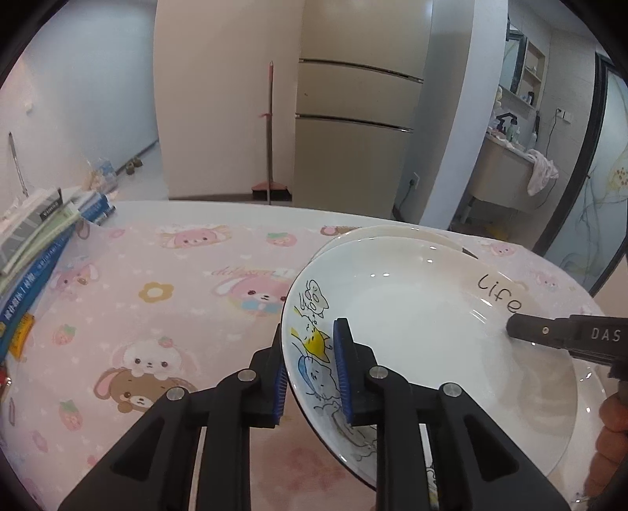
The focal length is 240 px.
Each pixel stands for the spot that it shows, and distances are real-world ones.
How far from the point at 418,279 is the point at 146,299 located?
232 mm

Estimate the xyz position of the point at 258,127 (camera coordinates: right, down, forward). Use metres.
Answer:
(-0.333, -0.821, 1.252)

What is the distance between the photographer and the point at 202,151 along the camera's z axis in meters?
1.314

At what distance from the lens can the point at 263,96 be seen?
3.675 feet

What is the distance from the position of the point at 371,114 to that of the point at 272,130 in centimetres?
52.4

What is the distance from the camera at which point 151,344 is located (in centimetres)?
14.3

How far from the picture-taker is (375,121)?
0.855 m

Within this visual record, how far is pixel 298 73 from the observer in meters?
0.706

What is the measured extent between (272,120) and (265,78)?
32.0cm

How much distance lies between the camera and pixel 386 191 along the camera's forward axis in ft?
3.599

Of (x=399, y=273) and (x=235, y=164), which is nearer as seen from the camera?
(x=399, y=273)

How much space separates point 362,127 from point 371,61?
0.989 feet

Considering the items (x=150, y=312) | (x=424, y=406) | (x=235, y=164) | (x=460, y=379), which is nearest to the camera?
(x=424, y=406)

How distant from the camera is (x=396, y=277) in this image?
182 mm

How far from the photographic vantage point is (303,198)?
111.2cm

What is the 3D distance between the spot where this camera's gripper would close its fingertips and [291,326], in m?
0.028

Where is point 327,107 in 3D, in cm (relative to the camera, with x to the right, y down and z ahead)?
(5.5, -62.3, 81.3)

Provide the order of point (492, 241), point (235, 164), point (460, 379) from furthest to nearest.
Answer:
point (235, 164) > point (492, 241) > point (460, 379)

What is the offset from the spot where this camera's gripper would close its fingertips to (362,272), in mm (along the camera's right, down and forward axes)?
(36, -29, 42)

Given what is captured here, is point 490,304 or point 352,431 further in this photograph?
point 490,304

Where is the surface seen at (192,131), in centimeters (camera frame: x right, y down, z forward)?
(-76.1, -83.7, 120.9)

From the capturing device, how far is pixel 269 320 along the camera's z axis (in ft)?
0.572

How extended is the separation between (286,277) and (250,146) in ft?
4.573

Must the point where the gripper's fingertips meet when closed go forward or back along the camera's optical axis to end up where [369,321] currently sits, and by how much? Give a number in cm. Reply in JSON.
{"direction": "forward", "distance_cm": 2.6}

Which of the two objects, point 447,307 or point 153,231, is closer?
point 447,307

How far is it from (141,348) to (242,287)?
0.324ft

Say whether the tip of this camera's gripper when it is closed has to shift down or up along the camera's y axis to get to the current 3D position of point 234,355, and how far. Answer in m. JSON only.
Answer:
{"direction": "down", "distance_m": 0.027}
